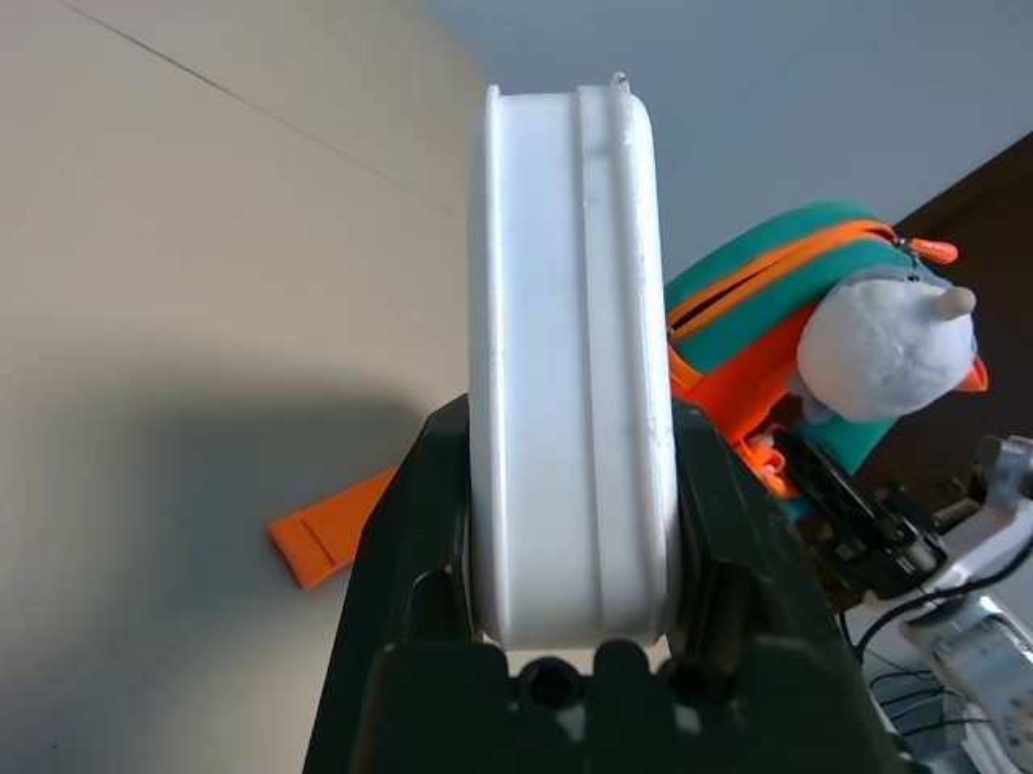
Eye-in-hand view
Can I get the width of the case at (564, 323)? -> 1.1 inches
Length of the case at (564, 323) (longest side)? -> 3.2 inches
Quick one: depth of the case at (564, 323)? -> 3.6 inches
